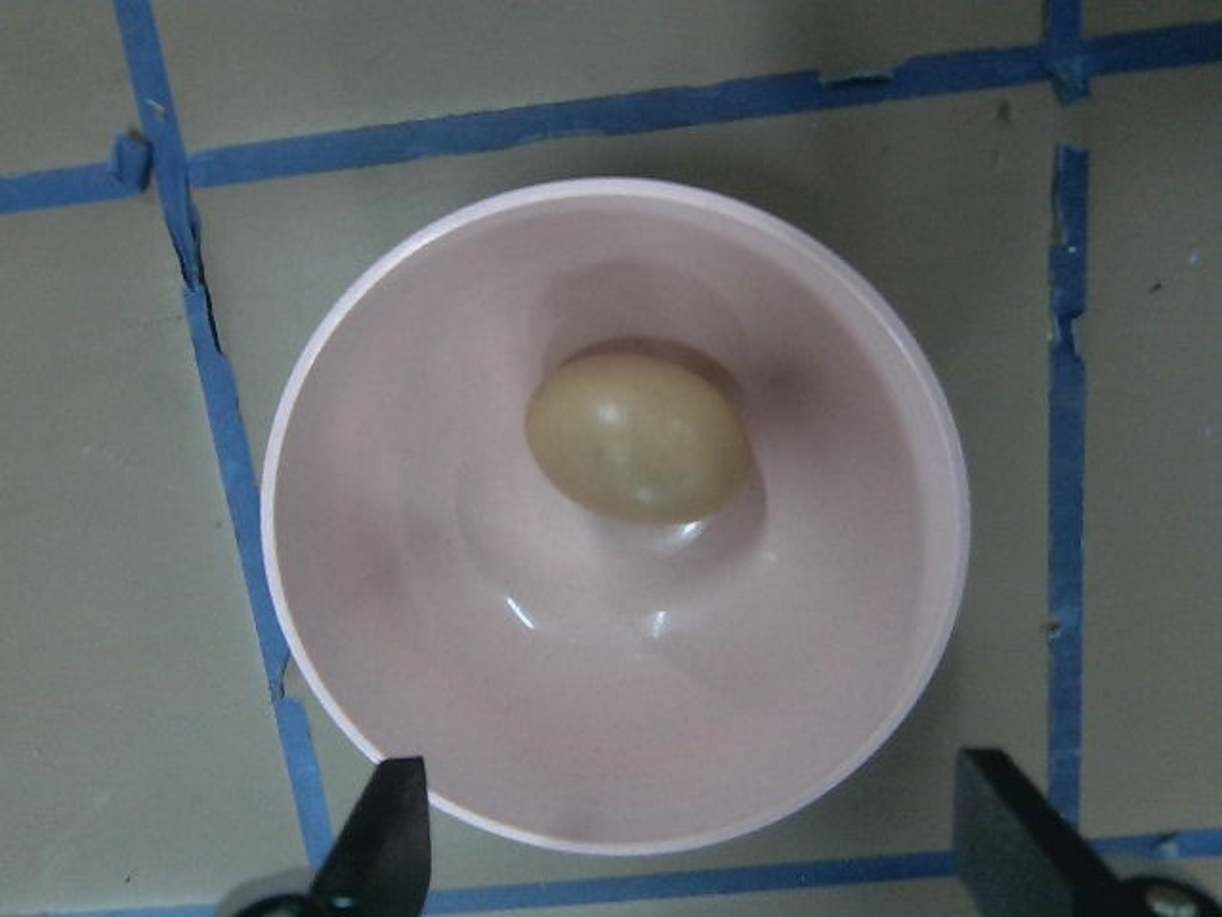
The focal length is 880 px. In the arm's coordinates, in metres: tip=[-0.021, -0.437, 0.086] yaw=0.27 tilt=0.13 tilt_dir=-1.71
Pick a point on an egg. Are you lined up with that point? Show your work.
Egg: at (634, 434)
Going straight down, the gripper lands at: (676, 606)
Gap right in the picture ≈ -0.010 m
Gap up in the picture ≈ 0.053 m
Picture right, in the arm's axes = (cos(yaw), sin(yaw)) = (cos(0.27), sin(0.27)) = (0.964, 0.267)
Picture up, in the arm's axes = (-sin(yaw), cos(yaw)) = (-0.267, 0.964)
Move = gap right × picture right + gap up × picture up = -0.010 × (0.964, 0.267) + 0.053 × (-0.267, 0.964) = (-0.024, 0.048) m
New position = tip + move = (-0.021, -0.437) + (-0.024, 0.048) = (-0.045, -0.389) m
Length of the move = √((-0.024)² + 0.048²) = 0.054 m
Lined up (within 0.02 m)? 0.054 ≥ 0.02, so no
